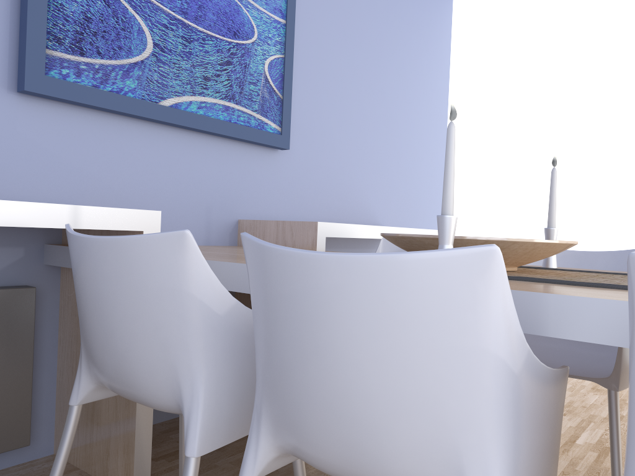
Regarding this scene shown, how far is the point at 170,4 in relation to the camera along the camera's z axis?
6.88 ft

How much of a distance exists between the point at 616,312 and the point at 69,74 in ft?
5.65

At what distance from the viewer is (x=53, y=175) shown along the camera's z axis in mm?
1841

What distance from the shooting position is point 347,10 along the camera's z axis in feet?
10.3

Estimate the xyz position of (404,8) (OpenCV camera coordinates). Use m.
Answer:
(0.58, -1.52, 3.65)

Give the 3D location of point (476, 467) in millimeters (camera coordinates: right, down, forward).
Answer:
(204, 294, 704)

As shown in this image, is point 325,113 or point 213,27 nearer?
point 213,27

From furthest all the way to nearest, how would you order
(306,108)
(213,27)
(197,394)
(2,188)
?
(306,108) → (213,27) → (2,188) → (197,394)

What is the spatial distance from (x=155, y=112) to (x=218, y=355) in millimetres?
1282

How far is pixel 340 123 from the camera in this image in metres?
3.13

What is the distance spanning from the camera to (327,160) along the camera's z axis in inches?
120

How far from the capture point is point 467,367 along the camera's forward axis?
689 millimetres

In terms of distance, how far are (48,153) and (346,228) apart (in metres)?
1.20

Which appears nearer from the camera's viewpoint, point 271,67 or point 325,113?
point 271,67

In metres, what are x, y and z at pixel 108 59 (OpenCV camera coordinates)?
(-0.72, -0.62, 1.90)

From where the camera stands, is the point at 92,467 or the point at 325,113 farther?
the point at 325,113

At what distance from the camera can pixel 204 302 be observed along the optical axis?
105 centimetres

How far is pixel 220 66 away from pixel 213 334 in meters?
1.55

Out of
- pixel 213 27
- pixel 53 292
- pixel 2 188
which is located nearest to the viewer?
pixel 2 188

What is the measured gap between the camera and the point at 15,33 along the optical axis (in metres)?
1.73

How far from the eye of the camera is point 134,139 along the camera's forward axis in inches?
81.9

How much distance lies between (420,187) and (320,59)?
53.2 inches

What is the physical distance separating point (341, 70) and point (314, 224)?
125cm
